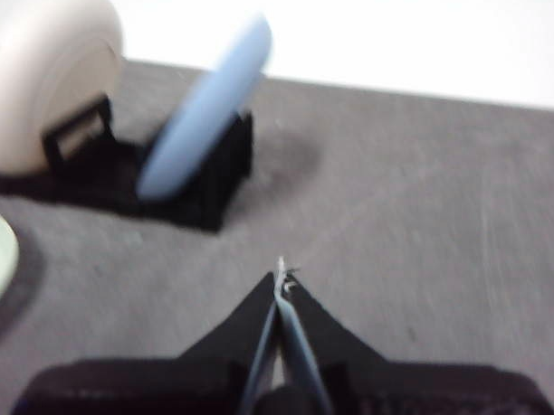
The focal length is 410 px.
Operator: Estimate the real-world distance between the spot at (274, 225) and the spot at (322, 284).
[a] 152 mm
[b] 86 mm
Robot: b
Operator: Estimate the real-world distance between the spot at (360, 278) and the spot at (269, 149).
[a] 480 mm
[b] 235 mm
Robot: b
Operator: Estimate the real-world distance between the spot at (184, 119) and the spot at (491, 313).
[a] 275 mm
[b] 521 mm
Robot: a
Operator: Depth-wise, the spot at (491, 313) or the spot at (274, 225): which comes first?
[a] the spot at (491, 313)
[b] the spot at (274, 225)
Robot: a
